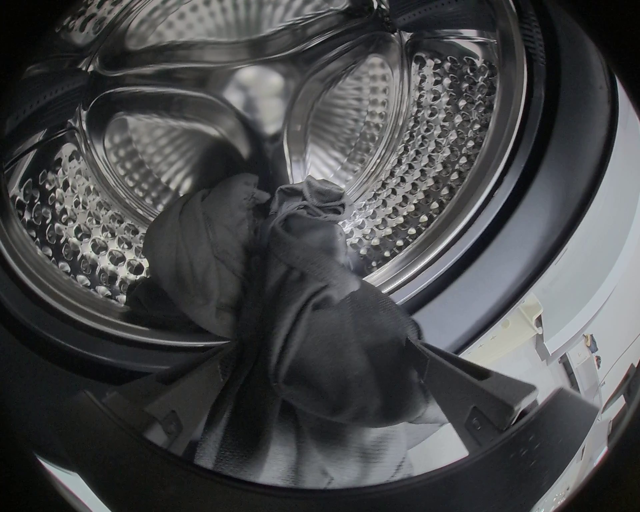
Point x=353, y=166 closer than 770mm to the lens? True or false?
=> true
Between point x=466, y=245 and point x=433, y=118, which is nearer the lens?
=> point x=466, y=245
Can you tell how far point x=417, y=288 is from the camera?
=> 132mm
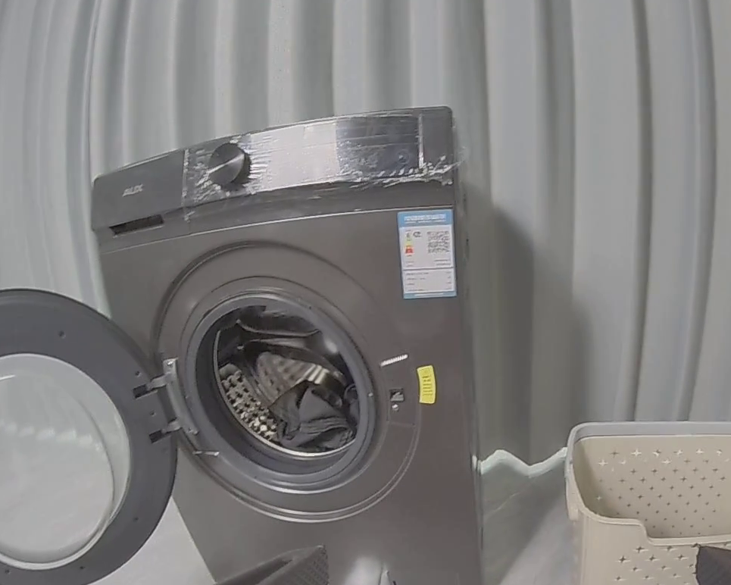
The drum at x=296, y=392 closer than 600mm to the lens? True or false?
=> false
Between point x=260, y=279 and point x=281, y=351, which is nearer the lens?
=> point x=260, y=279
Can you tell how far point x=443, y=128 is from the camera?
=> 471mm
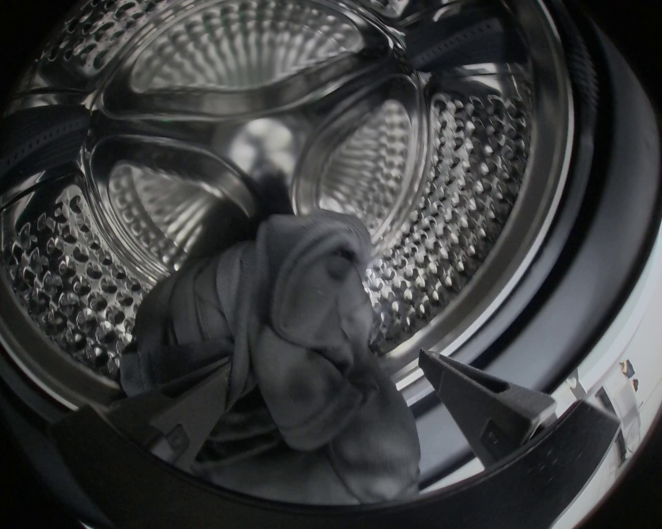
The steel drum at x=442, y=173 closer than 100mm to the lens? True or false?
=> false
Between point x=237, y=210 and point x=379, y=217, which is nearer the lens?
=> point x=237, y=210
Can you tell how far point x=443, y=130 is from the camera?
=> 209mm
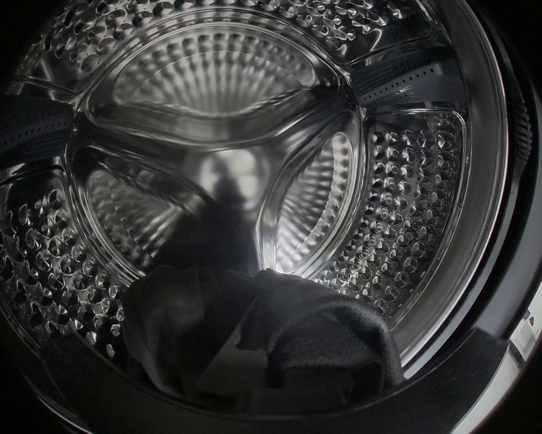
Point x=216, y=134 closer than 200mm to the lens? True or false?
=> true
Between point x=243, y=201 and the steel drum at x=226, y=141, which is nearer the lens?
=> the steel drum at x=226, y=141
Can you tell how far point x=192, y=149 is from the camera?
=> 141mm
